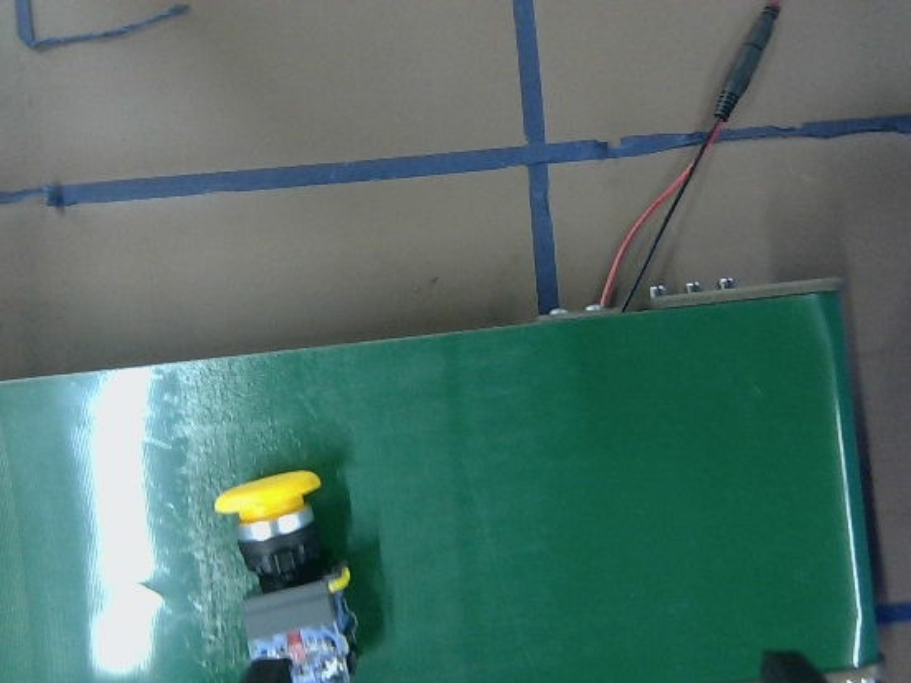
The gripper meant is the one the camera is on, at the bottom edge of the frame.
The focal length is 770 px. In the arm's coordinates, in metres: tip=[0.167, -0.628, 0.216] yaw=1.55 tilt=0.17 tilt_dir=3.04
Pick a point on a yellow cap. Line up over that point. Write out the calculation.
Yellow cap: at (266, 499)
Going straight down, the gripper lands at: (492, 564)
Offset right in the picture ≈ -0.086 m
Offset up in the picture ≈ 0.028 m
Picture right, in the arm's axes = (cos(yaw), sin(yaw)) = (cos(1.55), sin(1.55)) = (0.021, 1.000)
Picture up, in the arm's axes = (-sin(yaw), cos(yaw)) = (-1.000, 0.021)
Move = offset right × picture right + offset up × picture up = -0.086 × (0.021, 1.000) + 0.028 × (-1.000, 0.021) = (-0.030, -0.085) m
New position = tip + move = (0.167, -0.628) + (-0.030, -0.085) = (0.137, -0.713) m
Length of the move = √((-0.030)² + (-0.085)²) = 0.090 m
Lined up before moving (within 0.02 m)? 0.090 ≥ 0.02, so no
